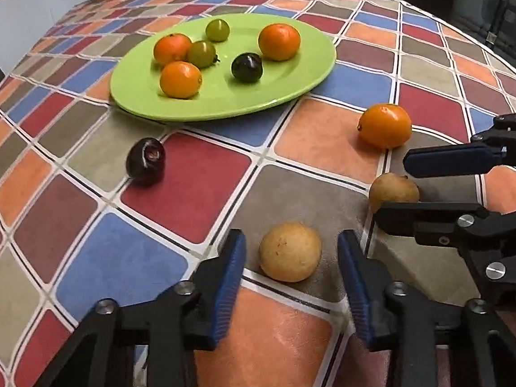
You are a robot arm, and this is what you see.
Determine the physical width of the round tan fruit at (290, 251). about 27 millimetres
whats closer to the camera the round tan fruit at (290, 251) or the green plate at (222, 96) the round tan fruit
